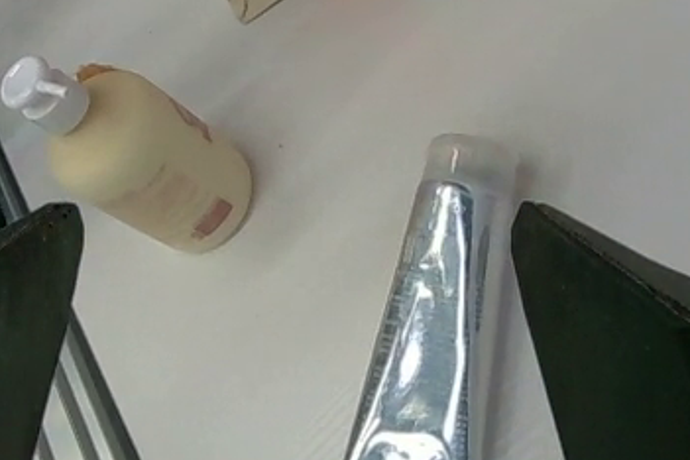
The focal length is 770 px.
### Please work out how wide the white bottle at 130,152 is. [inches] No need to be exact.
approx. 3 in

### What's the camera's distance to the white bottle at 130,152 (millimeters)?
approx. 410 mm

